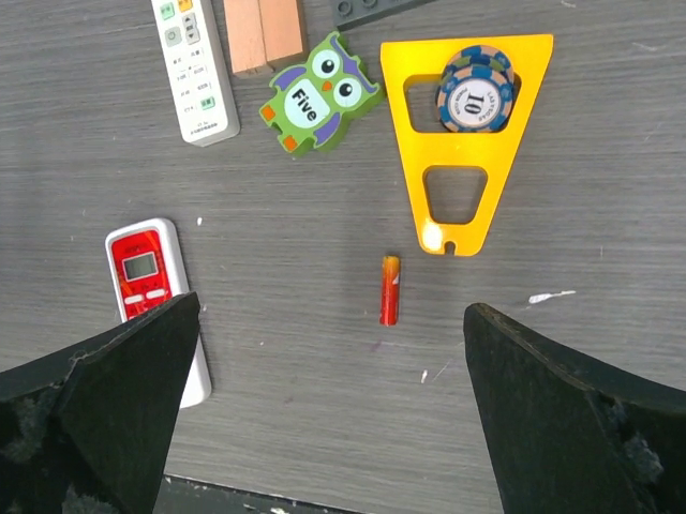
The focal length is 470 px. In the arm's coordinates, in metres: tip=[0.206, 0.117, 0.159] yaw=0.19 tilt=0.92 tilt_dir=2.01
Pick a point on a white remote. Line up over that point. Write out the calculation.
White remote: pixel (200, 47)
Spot straight below the gripper: (405, 285)
Gap right in the image ≈ -0.131 m
Gap up in the image ≈ 0.155 m
Image right, in the arm's axes = (cos(yaw), sin(yaw)) = (cos(0.19), sin(0.19)) = (0.982, 0.189)
Image up, in the arm's axes = (-sin(yaw), cos(yaw)) = (-0.189, 0.982)
Move = gap right × image right + gap up × image up = -0.131 × (0.982, 0.189) + 0.155 × (-0.189, 0.982) = (-0.158, 0.127) m
Target = tip + move = (0.206, 0.117) + (-0.158, 0.127) = (0.048, 0.244) m
Length of the move = √((-0.158)² + 0.127²) = 0.203 m
Lined up to begin with (within 0.02 m)? 0.203 ≥ 0.02, so no
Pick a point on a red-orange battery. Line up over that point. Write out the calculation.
Red-orange battery: pixel (390, 261)
Spot straight below the gripper: (405, 285)
Gap right in the image ≈ -0.007 m
Gap up in the image ≈ 0.015 m
Image right, in the arm's axes = (cos(yaw), sin(yaw)) = (cos(0.19), sin(0.19)) = (0.982, 0.189)
Image up, in the arm's axes = (-sin(yaw), cos(yaw)) = (-0.189, 0.982)
Move = gap right × image right + gap up × image up = -0.007 × (0.982, 0.189) + 0.015 × (-0.189, 0.982) = (-0.010, 0.013) m
Target = tip + move = (0.206, 0.117) + (-0.010, 0.013) = (0.196, 0.130) m
Length of the move = √((-0.010)² + 0.013²) = 0.016 m
Lined up to begin with (within 0.02 m)? 0.016 < 0.02, so yes
